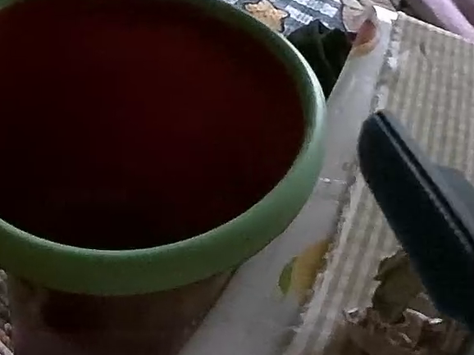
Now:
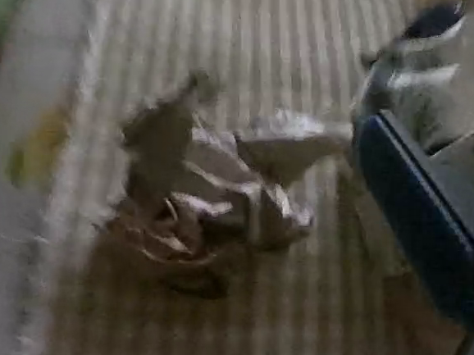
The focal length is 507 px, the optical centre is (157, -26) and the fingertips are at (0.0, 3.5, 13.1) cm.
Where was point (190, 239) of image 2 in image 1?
[413, 338]
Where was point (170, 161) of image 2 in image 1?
[410, 288]
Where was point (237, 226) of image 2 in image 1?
[441, 334]
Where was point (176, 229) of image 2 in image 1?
[407, 330]
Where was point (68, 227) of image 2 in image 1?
[314, 325]
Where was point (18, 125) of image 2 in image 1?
[291, 251]
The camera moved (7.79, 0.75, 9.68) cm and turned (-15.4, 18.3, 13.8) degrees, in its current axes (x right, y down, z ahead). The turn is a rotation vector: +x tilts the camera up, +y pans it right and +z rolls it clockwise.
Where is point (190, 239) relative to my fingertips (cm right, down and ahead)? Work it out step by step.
Same point in image 1: (413, 338)
Lens distortion: too large to triangulate
Depth ≈ 14.9 cm
Right of the camera ≈ 1.1 cm
Down from the camera ≈ 8.7 cm
Offset = (right, down, depth) - fingertips = (1.1, 8.7, 14.9) - (0.0, 3.5, 13.1) = (1.1, 5.2, 1.8) cm
Between the fingers? no
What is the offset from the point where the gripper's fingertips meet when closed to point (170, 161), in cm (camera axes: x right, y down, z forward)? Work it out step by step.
Same point in image 1: (410, 288)
Lens distortion: too large to triangulate
Depth ≈ 16.5 cm
Right of the camera ≈ 0.4 cm
Down from the camera ≈ 6.4 cm
Offset = (right, down, depth) - fingertips = (0.4, 6.4, 16.5) - (0.0, 3.5, 13.1) = (0.4, 2.9, 3.4) cm
Between the fingers? no
